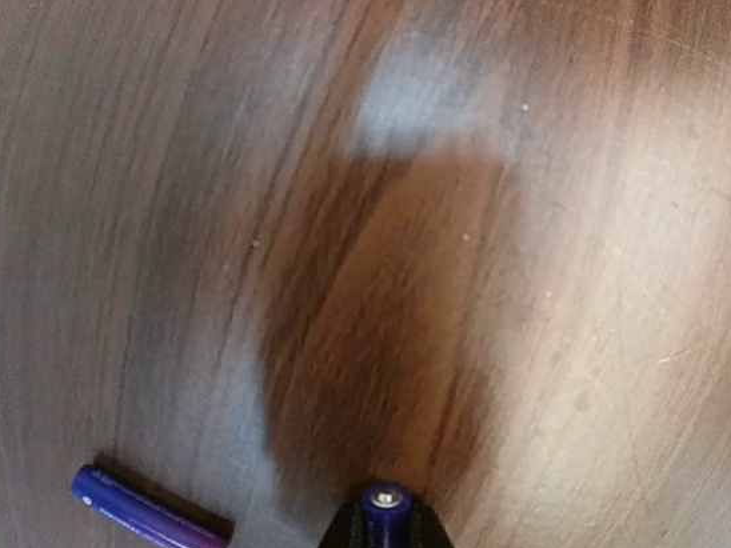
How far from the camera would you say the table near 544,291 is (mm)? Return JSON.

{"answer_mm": 80}

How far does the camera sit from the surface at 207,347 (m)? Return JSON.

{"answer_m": 0.088}

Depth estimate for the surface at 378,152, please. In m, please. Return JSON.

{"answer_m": 0.078}

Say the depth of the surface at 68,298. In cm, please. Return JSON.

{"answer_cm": 8.9}

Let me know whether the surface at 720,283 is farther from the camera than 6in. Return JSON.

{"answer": false}

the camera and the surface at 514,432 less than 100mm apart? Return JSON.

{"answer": true}

